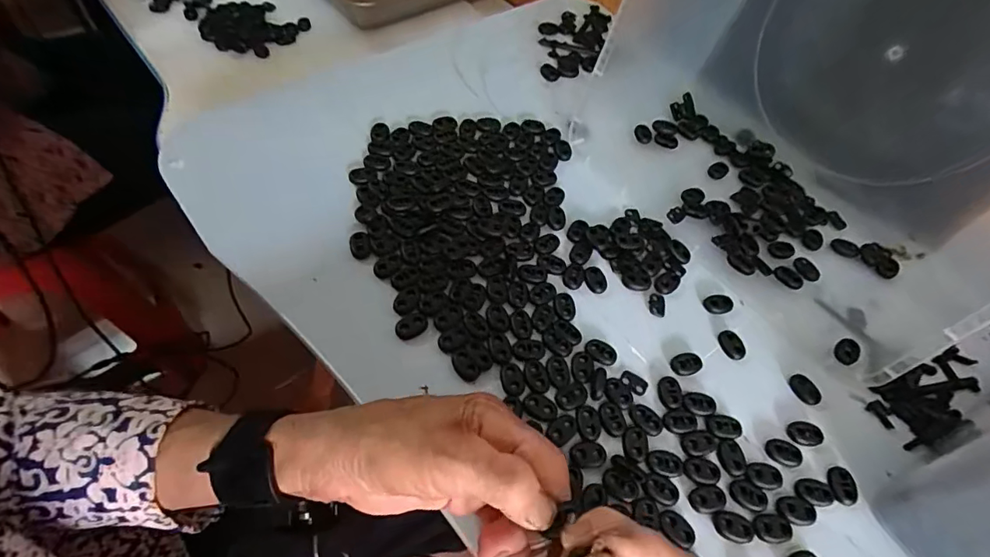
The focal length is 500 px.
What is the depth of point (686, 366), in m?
0.34
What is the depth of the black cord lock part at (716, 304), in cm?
37.5
